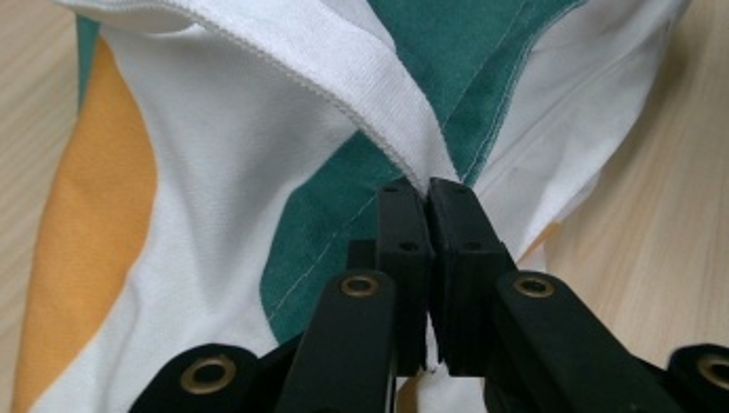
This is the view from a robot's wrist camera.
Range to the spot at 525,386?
7cm
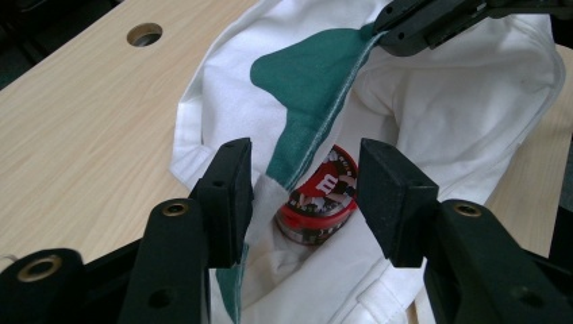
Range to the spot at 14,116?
34cm
